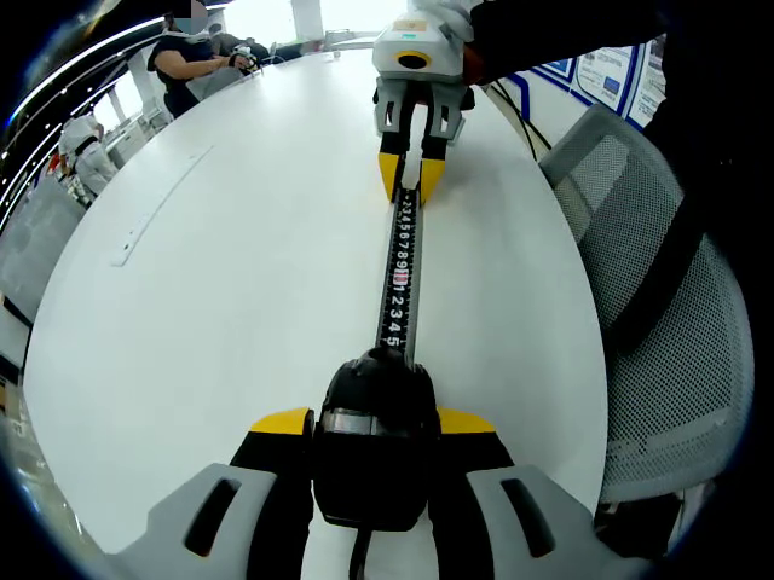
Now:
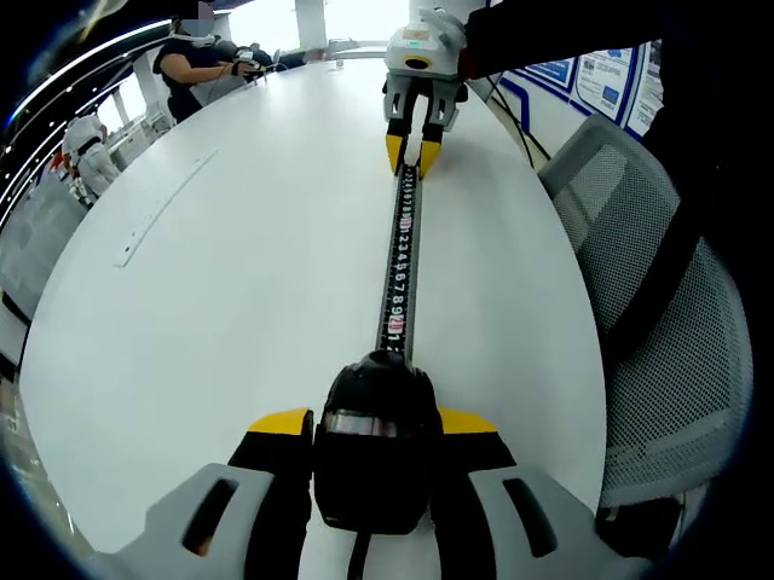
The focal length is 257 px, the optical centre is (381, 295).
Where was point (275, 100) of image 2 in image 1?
[271, 94]
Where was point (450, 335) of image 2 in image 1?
[450, 331]
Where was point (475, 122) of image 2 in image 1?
[475, 112]
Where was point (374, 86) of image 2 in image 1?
[371, 77]
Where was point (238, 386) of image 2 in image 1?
[239, 386]
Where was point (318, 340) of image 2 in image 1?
[317, 338]
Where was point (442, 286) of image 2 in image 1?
[441, 282]
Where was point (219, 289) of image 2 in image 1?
[217, 288]
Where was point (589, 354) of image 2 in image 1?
[591, 350]
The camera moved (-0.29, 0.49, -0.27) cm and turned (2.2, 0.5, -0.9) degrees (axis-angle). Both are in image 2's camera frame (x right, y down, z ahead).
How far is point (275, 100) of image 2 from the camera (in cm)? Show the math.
In image 1: (271, 94)
Lens distortion: too large to triangulate
Depth: about 57.1 cm
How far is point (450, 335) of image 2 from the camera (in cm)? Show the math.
In image 1: (450, 331)
Lens distortion: small
Corrected for the turn = (450, 331) rotated by (-2.2, -0.5, 0.9) degrees = (447, 342)
Shift in y = 342 - 335 = 7 px, too small to triangulate
Depth: about 18.9 cm
